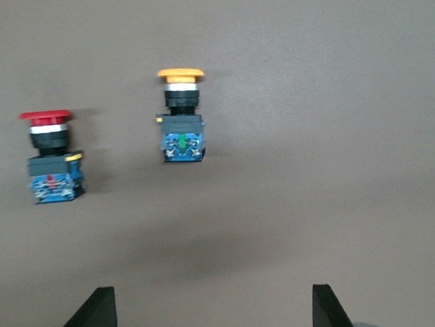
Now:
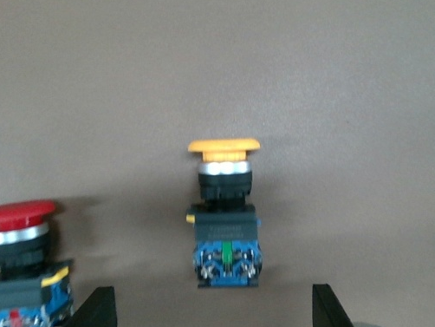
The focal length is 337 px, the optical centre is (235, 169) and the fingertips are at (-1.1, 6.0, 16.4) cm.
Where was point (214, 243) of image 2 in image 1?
[174, 134]
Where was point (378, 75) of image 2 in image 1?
[286, 30]
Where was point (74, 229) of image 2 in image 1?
[83, 130]
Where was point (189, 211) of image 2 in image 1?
[158, 114]
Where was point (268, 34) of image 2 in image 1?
out of view
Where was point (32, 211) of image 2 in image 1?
[56, 114]
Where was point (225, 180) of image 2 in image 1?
[181, 95]
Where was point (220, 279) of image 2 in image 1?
[178, 157]
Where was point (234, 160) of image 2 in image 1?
[186, 82]
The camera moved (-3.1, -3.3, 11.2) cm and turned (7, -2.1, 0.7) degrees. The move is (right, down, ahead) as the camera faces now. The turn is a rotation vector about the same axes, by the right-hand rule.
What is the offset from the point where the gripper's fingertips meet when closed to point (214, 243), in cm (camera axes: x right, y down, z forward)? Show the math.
Same point in image 1: (174, 134)
Lens distortion: small
Corrected for the turn = (174, 134) rotated by (-7, 2.1, -0.7) degrees = (187, 176)
Shift in y = 176 - 243 = -67 px
Pixels from centre = 176 - 169 = 7 px
Depth = (focal length * move down - pixels from centre * move ahead) / shift = (337 * (-3.3) - 7 * 11.2) / (-67) = (-1112.1 - 78.4) / (-67) = -1190.5 / (-67) = 17.8 cm
Right of the camera = (x - centre x) * depth / focal length = (214 - 235) * 17.8 / 337 = -1.1 cm
Down from the camera = (y - centre y) * depth / focal length = (243 - 169) * 17.8 / 337 = 3.9 cm
From the fingertips = (right, down, depth) - fingertips = (-1.1, 3.9, 17.8) - (-1.1, 6.0, 16.4) = (0.0, -2.1, 1.4) cm
Between the fingers? no
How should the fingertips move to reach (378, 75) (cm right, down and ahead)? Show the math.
Same point in image 1: (286, 30)
Lens distortion: small
Corrected for the turn = (286, 30) rotated by (-7, 2.1, -0.7) degrees = (295, 75)
Shift in x = 295 - 378 = -83 px
Pixels from centre = 295 - 235 = 60 px
Depth = (focal length * move right - pixels from centre * move ahead) / shift = (337 * (-3.1) - 60 * 11.2) / (-83) = (-1044.7 - 672) / (-83) = -1716.7 / (-83) = 20.7 cm
Right of the camera = (x - centre x) * depth / focal length = (378 - 235) * 20.7 / 337 = 8.8 cm
Down from the camera = (y - centre y) * depth / focal length = (75 - 169) * 20.7 / 337 = -5.8 cm
From the fingertips = (right, down, depth) - fingertips = (8.8, -5.8, 20.7) - (-1.1, 6.0, 16.4) = (9.9, -11.8, 4.3) cm
Between the fingers? no
